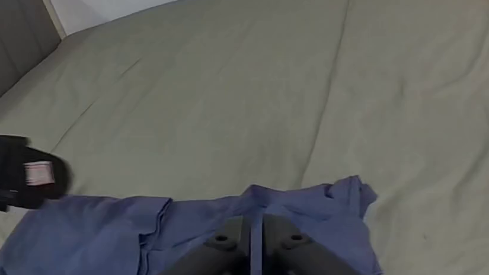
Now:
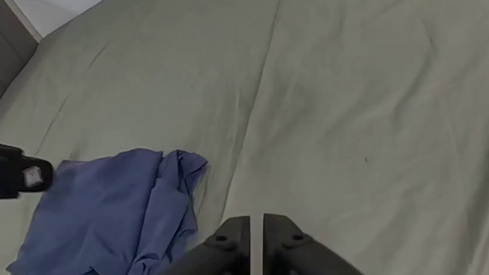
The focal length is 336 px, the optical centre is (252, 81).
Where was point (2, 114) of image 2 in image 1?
[13, 103]
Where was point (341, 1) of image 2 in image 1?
[401, 68]
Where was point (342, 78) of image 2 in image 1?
[403, 149]
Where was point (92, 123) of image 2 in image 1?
[118, 140]
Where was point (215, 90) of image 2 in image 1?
[265, 136]
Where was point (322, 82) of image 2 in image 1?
[382, 149]
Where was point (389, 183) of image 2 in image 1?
[448, 263]
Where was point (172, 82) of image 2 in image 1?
[215, 116]
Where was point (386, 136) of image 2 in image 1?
[446, 215]
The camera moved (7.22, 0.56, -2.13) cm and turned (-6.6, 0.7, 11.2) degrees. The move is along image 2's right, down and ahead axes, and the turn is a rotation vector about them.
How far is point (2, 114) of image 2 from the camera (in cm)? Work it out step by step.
Match in image 1: (13, 103)
Lens distortion: too large to triangulate
Depth ≈ 83.7 cm
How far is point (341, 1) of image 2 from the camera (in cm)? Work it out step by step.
Match in image 1: (401, 68)
Lens distortion: too large to triangulate
Depth ≈ 50.8 cm
